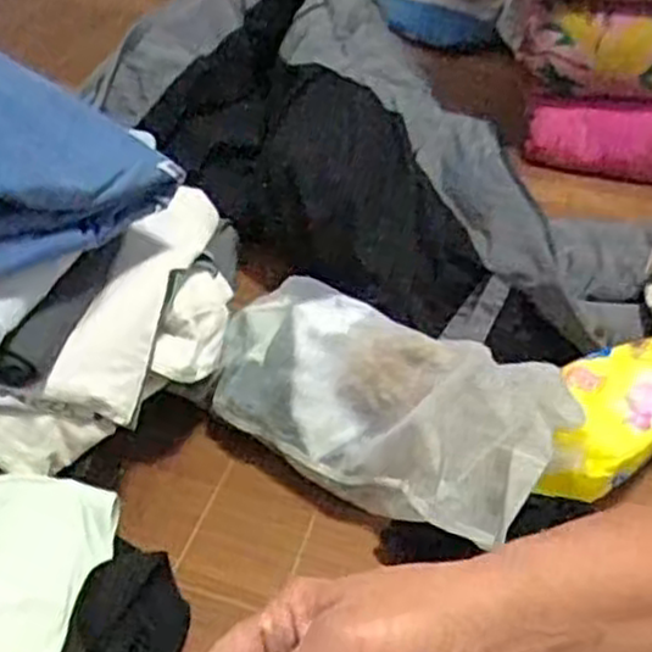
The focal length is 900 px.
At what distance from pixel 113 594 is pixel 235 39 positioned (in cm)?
73.8

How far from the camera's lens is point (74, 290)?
0.622 m

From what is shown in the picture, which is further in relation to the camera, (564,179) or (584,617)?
(564,179)

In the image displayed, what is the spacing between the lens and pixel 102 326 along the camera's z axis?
618 mm

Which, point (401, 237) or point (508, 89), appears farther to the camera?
point (508, 89)

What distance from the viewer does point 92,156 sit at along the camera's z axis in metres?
0.602

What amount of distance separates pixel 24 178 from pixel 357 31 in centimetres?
53.2

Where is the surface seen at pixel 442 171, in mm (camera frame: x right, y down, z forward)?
(109, -146, 855)

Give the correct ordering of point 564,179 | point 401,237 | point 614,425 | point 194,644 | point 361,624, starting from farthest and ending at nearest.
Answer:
point 564,179 → point 401,237 → point 614,425 → point 194,644 → point 361,624

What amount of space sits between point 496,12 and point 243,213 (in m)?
0.804

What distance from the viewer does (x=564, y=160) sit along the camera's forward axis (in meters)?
1.233

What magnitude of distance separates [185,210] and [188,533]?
251mm

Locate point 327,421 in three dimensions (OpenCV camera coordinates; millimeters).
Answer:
(0, 72, 682)

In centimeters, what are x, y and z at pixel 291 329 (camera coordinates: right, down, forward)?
(-2.8, 0.3, 71.0)

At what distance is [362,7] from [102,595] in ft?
2.345

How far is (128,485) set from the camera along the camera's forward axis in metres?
0.687

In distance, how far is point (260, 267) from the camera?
95.4 centimetres

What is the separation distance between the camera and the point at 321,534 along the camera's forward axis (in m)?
0.680

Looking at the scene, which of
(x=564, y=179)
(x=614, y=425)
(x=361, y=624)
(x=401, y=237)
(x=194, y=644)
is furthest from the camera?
(x=564, y=179)

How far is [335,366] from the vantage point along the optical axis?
27.10 inches

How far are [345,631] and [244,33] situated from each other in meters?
0.873

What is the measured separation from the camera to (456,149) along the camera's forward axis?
859 millimetres

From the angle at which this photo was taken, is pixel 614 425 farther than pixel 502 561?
Yes
